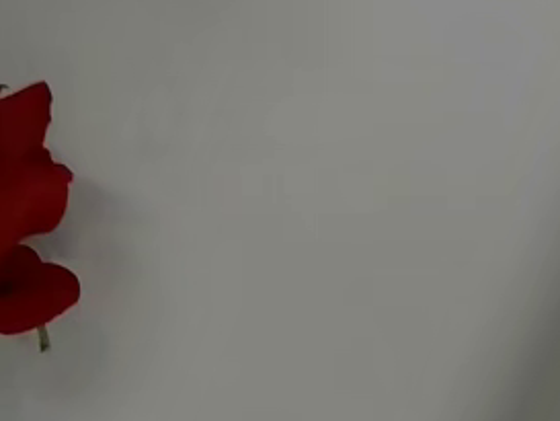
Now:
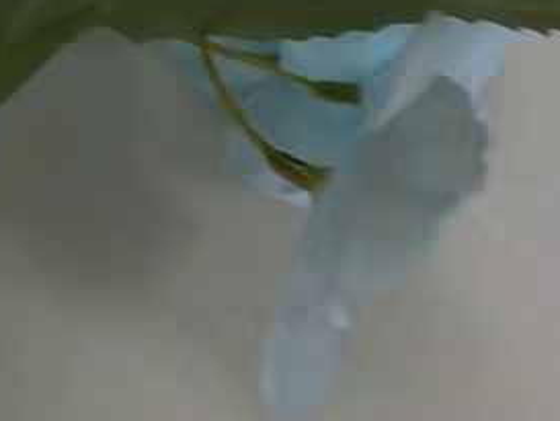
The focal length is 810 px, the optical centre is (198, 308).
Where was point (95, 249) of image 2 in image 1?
out of view
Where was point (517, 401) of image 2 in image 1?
out of view
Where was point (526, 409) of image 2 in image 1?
out of view
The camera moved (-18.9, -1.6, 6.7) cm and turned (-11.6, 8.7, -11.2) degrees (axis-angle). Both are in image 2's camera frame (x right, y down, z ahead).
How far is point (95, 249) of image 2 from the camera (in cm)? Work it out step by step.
Match in image 1: out of view, so can't triangulate
Depth ~ 17.0 cm
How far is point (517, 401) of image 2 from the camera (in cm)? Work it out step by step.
Match in image 1: out of view, so can't triangulate
Depth ~ 17.8 cm
